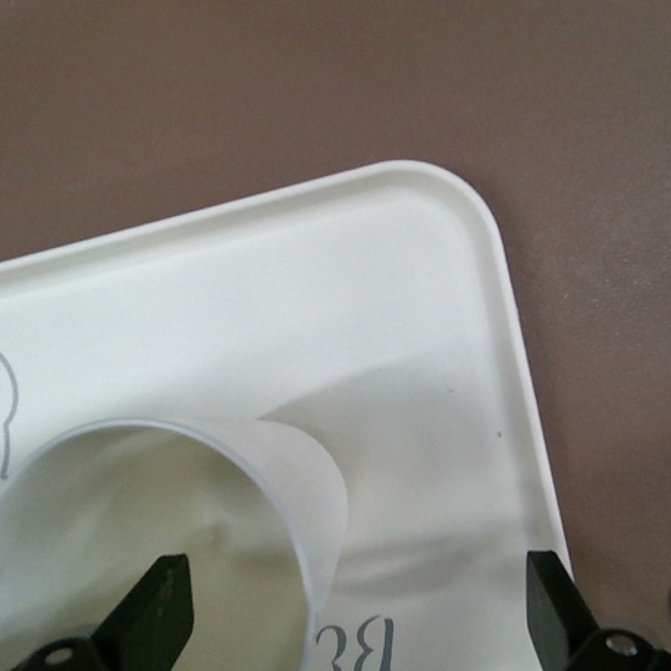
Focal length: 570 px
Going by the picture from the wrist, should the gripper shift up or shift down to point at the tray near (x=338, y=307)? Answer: up
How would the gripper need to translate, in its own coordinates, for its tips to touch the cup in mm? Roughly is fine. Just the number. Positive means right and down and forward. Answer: [-40, -6, 34]
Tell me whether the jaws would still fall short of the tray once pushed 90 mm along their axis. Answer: no
